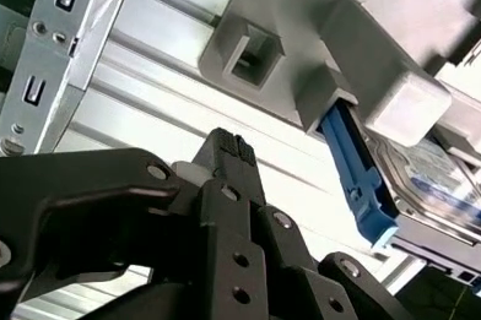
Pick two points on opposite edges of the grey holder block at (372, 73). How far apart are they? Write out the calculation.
Actual span ≈ 2.9 cm
Edge pixels: (353, 93), (400, 47)
Span in pixels = √((400 - 353)² + (93 - 47)²) = 66 px
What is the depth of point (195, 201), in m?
0.12
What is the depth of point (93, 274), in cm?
10.5
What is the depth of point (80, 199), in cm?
9.4
